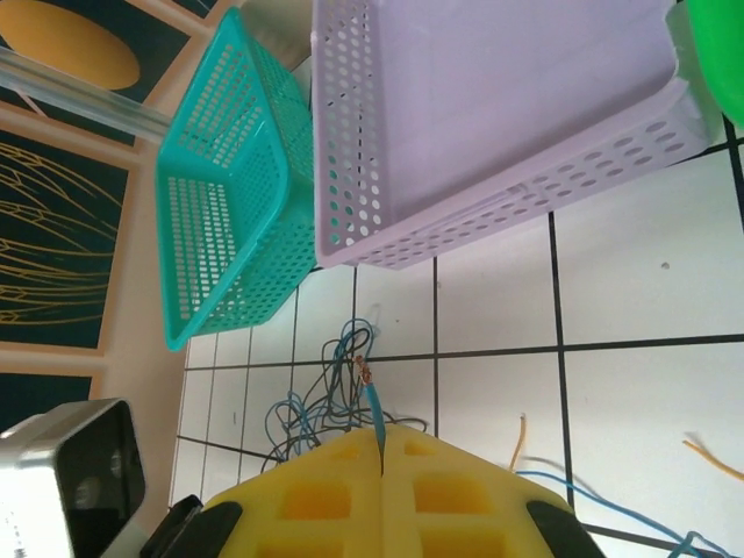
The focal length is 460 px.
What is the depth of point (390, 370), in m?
0.39
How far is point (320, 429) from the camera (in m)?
0.44
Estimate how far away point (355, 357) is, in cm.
42.2
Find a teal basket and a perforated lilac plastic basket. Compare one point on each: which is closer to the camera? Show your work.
Teal basket: pixel (234, 174), depth ≈ 69.4 cm
Perforated lilac plastic basket: pixel (471, 116), depth ≈ 36.8 cm
Comparison: 36.8 < 69.4
Answer: perforated lilac plastic basket
